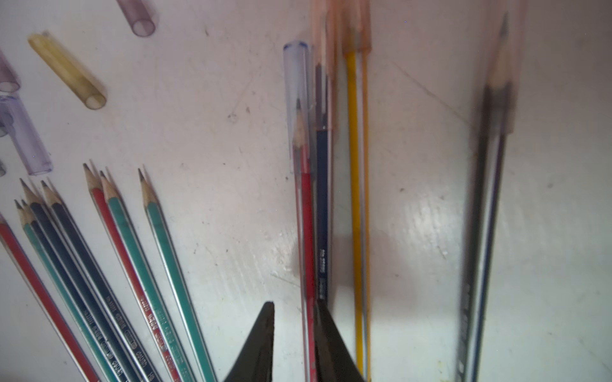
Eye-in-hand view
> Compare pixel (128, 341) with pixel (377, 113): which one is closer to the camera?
Pixel (377, 113) is nearer the lens.
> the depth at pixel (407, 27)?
Roughly 7.8 centimetres from the viewpoint.
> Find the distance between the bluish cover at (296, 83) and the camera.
Roughly 9.2 centimetres from the viewpoint.
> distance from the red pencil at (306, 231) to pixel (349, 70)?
About 6.8 centimetres, straight-line.
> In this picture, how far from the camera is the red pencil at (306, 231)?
About 10.3 centimetres from the camera.
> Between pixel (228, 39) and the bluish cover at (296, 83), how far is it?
Around 3.6 centimetres.
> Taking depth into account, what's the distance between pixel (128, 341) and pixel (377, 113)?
roughly 22.5 centimetres
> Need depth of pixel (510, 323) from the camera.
Depth: 9.2 centimetres.
